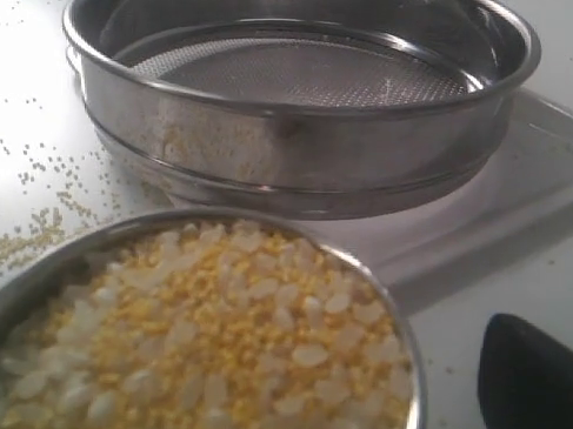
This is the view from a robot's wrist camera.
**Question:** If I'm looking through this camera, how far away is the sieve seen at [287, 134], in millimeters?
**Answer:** ~196 mm.

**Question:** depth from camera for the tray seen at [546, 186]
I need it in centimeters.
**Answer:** ~25.5 cm.

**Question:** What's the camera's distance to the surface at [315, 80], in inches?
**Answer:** ~13.5 in.

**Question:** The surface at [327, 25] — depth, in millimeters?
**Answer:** ~384 mm.

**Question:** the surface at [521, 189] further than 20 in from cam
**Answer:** No.

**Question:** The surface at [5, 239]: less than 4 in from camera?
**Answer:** No.

